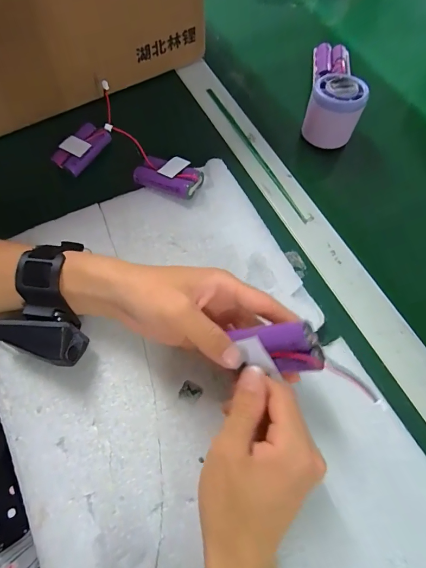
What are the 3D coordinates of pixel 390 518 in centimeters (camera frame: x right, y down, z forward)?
(12.6, 16.6, 24.6)

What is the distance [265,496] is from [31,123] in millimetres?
442

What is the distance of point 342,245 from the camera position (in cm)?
35.0

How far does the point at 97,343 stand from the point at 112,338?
0.49 inches

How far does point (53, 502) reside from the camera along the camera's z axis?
0.238m

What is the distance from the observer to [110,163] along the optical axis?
0.450m

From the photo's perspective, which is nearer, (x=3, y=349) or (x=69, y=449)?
(x=69, y=449)

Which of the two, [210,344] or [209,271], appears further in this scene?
[209,271]

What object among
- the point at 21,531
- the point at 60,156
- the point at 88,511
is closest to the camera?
the point at 88,511

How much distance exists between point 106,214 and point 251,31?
474mm

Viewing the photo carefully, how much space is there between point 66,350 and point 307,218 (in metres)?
0.264

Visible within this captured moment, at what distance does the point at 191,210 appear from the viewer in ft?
1.144

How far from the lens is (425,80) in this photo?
0.667 meters

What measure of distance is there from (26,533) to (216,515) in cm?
19.2

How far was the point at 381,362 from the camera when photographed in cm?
30.5

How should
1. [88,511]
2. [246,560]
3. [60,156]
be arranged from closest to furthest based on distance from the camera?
[246,560] < [88,511] < [60,156]

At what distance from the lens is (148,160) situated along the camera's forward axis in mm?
362

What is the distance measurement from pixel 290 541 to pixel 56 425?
191 millimetres

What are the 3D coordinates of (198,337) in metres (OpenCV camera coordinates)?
(-0.010, 0.035, 0.221)

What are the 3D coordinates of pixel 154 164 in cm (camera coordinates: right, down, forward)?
(-6.3, -12.6, 36.3)

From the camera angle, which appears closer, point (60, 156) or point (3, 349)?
point (3, 349)

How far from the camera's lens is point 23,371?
0.917ft

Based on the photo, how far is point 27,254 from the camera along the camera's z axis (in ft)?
0.839
